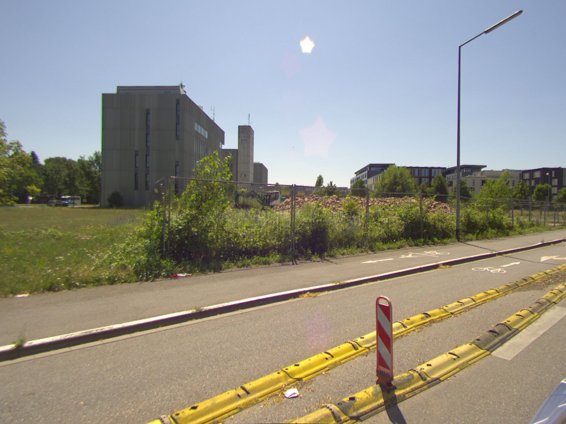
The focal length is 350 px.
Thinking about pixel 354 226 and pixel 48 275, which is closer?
pixel 48 275

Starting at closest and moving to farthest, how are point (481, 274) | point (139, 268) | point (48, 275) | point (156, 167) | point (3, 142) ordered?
point (48, 275), point (139, 268), point (481, 274), point (3, 142), point (156, 167)

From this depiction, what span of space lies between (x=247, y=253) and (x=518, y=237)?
50.5 feet

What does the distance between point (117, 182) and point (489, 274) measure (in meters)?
78.1

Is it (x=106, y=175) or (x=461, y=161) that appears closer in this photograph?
(x=461, y=161)

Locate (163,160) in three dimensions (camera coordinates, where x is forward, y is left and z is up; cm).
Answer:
(7432, 2506, 1037)

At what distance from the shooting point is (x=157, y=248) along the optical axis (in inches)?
303

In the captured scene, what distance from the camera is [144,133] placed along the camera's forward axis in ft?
244

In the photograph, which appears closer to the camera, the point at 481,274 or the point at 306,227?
the point at 481,274

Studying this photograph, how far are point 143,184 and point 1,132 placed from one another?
67656 mm

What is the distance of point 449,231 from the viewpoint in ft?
51.1

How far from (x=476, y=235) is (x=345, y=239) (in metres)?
8.79

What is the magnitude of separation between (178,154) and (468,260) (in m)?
70.6

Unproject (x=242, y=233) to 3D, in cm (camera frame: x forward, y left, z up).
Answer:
(917, 104, -53)

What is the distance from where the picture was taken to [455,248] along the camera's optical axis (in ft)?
41.1

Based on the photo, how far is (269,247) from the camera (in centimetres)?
946

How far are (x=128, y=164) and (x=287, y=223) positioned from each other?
241ft

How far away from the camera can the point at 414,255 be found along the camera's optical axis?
10.5 metres

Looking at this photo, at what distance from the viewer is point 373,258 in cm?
988

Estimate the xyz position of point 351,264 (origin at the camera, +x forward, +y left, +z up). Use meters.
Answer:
(8.66, -1.70, -1.26)

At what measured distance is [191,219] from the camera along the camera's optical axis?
8533 mm

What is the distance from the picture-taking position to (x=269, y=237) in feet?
30.7

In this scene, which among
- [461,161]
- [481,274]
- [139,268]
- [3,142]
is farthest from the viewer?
[461,161]
